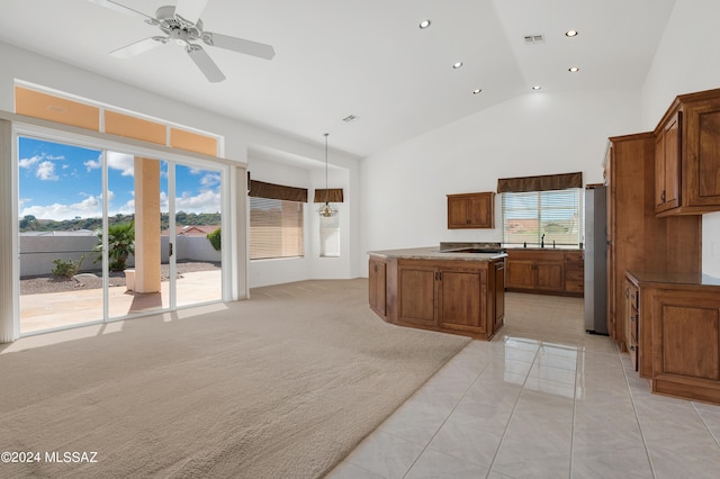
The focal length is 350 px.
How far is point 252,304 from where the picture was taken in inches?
232

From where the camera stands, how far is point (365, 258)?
955 centimetres

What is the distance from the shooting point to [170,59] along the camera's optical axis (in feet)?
13.9

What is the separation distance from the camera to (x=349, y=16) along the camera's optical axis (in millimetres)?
4047

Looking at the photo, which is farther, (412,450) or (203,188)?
(203,188)

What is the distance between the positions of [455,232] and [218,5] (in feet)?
20.4

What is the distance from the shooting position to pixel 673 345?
242 cm

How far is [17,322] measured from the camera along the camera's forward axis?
3.95 metres

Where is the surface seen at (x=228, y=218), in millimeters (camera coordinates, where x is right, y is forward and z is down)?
(-2306, 6168, -366)

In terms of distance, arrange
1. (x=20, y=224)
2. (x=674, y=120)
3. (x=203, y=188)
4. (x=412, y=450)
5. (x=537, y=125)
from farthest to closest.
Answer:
(x=537, y=125)
(x=203, y=188)
(x=20, y=224)
(x=674, y=120)
(x=412, y=450)

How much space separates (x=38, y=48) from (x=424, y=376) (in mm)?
5256

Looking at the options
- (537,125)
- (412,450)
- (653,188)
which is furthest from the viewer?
(537,125)

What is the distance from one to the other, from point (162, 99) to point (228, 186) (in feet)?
5.29

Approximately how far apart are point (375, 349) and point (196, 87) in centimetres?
431

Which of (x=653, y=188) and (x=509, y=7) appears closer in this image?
(x=653, y=188)

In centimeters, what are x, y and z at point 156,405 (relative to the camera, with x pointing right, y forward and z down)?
(-139, 239, 113)

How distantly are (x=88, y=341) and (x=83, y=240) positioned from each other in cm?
141

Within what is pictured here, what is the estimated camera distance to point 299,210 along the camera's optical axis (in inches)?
358

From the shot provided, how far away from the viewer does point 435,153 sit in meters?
8.33

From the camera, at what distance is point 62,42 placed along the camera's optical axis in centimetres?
374

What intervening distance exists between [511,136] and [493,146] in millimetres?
399

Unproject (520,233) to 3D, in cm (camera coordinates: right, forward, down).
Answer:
(340, 743, -13)
